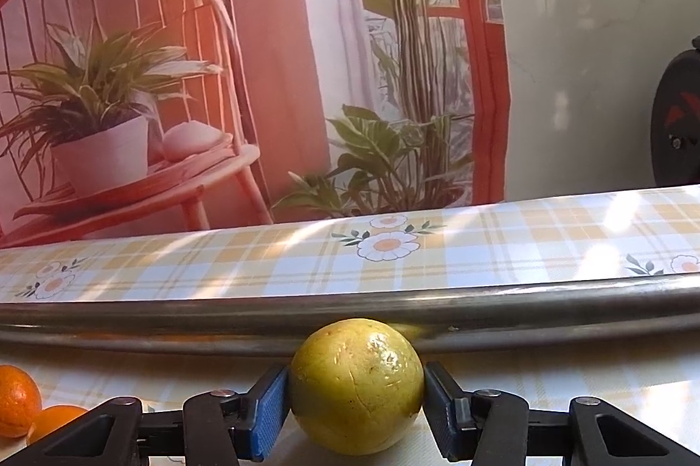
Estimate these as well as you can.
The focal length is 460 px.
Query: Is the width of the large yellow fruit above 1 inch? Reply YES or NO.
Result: YES.
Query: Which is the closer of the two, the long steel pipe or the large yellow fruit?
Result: Looking at the long steel pipe and the large yellow fruit, the camera sits closer to the large yellow fruit.
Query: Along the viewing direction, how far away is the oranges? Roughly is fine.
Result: The camera sees the oranges at a depth of 7 inches.
